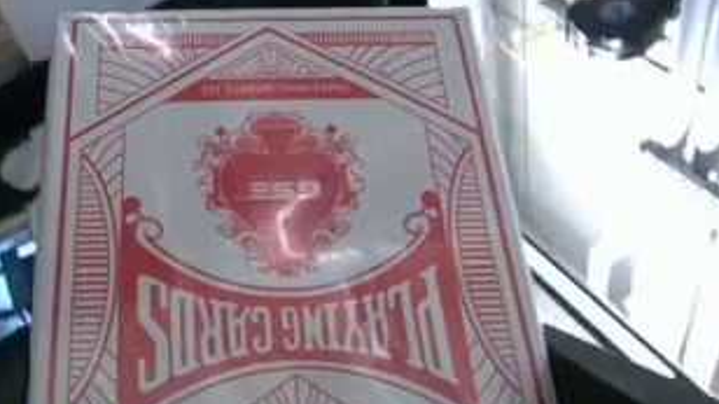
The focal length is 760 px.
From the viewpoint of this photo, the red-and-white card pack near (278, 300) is 10 cm away.
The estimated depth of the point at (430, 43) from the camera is 12 cm.
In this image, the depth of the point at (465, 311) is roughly 10 cm.
